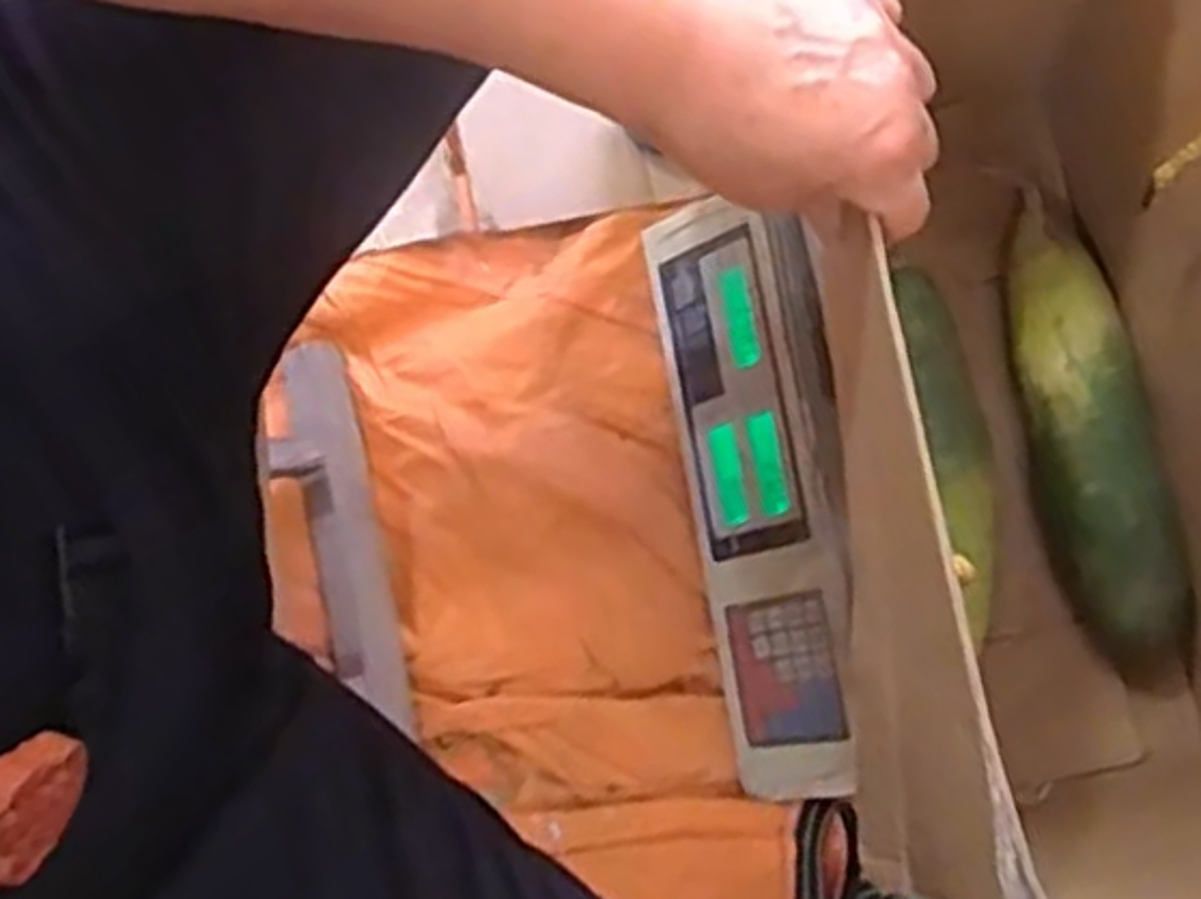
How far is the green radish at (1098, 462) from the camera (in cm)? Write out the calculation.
Edges: (1023, 193), (1150, 671)
True size ≈ 24.1 cm
Size in pixels = √((1150 − 1023)² + (671 − 193)²) = 495 px
Focal length ≈ 1320 px
Distance from the camera = focal length × true size / size in pixels = 1320 × 24.1 / 495 = 64.3 cm
